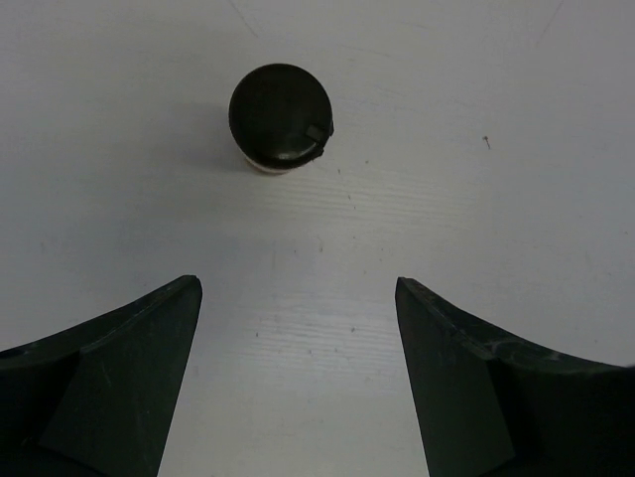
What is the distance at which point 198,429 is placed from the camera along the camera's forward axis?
0.893ft

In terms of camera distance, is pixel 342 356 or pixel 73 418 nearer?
pixel 73 418

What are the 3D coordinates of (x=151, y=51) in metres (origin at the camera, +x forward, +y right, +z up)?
(0.239, -0.098, 0.118)

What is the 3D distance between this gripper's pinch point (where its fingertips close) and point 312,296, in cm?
12.5

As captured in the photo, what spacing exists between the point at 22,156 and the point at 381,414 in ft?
0.978

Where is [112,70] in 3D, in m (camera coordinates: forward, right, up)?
(0.237, -0.121, 0.106)

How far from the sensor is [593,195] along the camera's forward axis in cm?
29.4

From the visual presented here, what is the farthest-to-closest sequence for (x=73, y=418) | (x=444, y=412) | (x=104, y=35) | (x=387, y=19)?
(x=387, y=19), (x=104, y=35), (x=444, y=412), (x=73, y=418)

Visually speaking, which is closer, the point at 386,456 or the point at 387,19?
the point at 387,19

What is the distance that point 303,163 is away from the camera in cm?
15.8

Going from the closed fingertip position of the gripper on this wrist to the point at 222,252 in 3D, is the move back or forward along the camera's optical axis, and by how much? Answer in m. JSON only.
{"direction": "forward", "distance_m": 0.110}

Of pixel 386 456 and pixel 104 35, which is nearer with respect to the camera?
pixel 104 35

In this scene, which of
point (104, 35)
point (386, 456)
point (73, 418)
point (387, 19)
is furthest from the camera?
point (386, 456)

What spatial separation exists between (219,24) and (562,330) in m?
0.334

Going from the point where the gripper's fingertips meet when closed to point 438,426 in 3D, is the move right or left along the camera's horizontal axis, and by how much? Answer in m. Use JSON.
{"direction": "right", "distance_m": 0.039}

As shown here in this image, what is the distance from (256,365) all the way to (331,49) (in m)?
0.219

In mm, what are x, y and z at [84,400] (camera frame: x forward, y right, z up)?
(76, -44, -31)

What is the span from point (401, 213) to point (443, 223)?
0.106ft

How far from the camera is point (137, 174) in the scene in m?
0.246

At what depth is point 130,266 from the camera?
9.94 inches

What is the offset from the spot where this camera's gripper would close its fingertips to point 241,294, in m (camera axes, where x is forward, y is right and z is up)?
(0.115, -0.041, -0.019)

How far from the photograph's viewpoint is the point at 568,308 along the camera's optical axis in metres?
0.302

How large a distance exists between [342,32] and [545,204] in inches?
7.57

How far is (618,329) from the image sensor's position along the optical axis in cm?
31.2

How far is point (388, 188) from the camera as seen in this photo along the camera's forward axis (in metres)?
0.270

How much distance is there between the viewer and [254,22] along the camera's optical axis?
0.245 meters

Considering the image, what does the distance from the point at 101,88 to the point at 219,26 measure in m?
0.083
